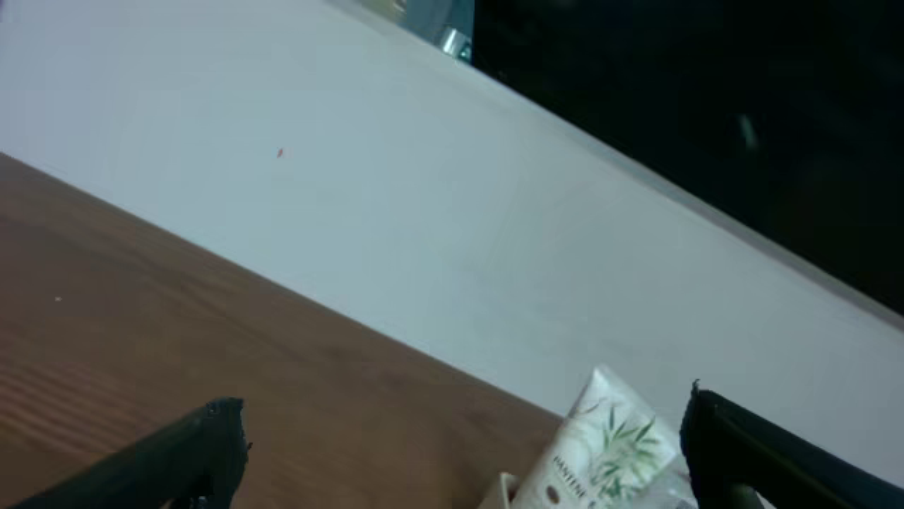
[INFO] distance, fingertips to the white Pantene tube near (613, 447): 23.9 centimetres
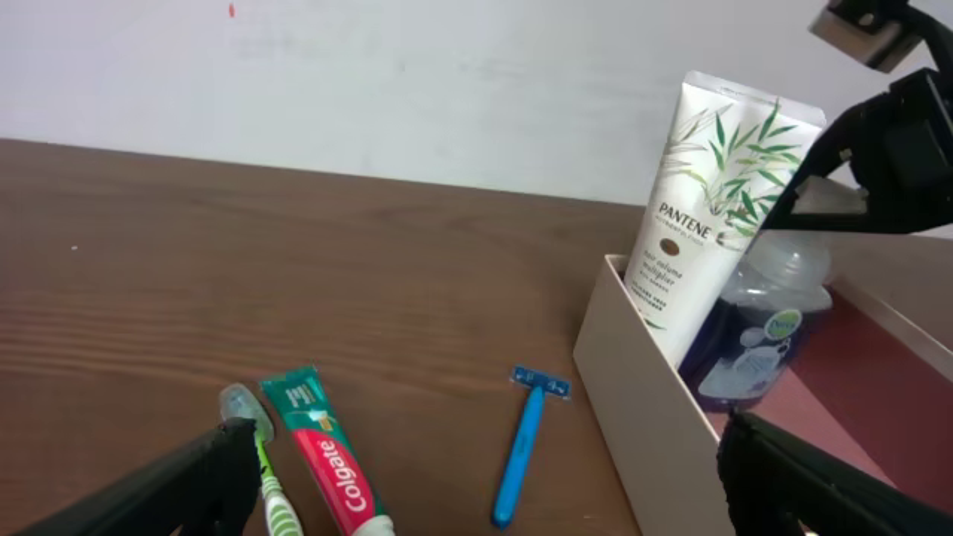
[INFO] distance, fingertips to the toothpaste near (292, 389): 22.9 centimetres
